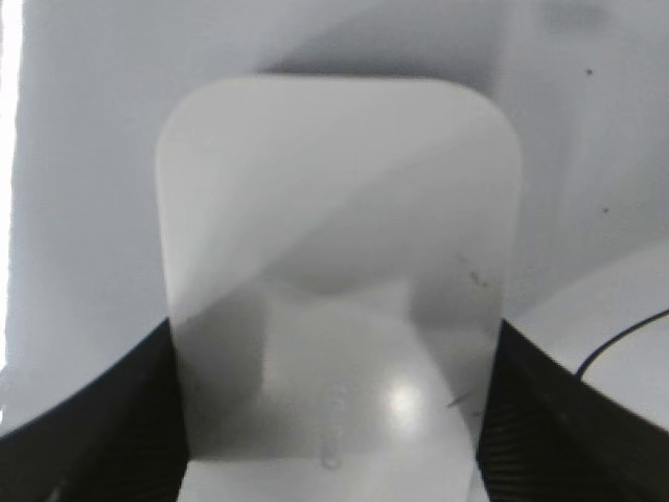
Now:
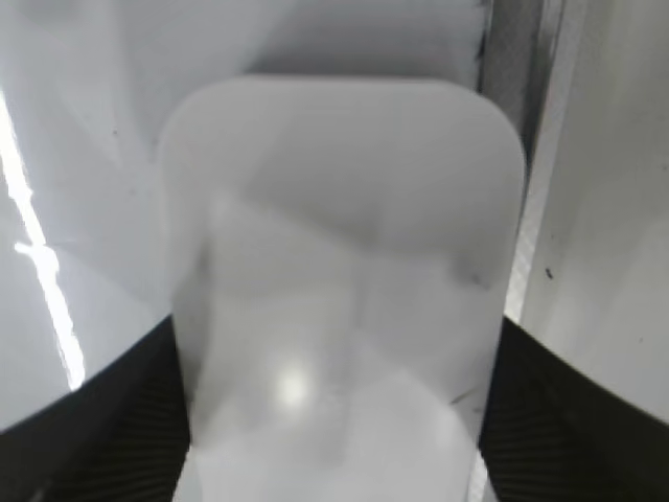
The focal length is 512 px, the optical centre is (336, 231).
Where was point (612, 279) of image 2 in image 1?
out of view
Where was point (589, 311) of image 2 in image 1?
out of view
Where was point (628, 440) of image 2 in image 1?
on the gripper
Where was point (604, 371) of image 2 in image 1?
out of view
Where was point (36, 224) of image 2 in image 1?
out of view
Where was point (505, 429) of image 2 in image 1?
on the gripper
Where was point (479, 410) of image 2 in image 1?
moved
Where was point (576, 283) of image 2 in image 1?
out of view
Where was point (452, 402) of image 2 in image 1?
moved
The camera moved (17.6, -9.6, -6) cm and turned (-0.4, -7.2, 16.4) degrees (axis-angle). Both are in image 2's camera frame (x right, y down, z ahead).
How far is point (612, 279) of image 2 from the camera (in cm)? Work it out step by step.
Same point in image 1: out of view, so can't triangulate
Depth ~ 13.3 cm
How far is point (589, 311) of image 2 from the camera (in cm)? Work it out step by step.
Same point in image 1: out of view, so can't triangulate
Depth ~ 13.9 cm
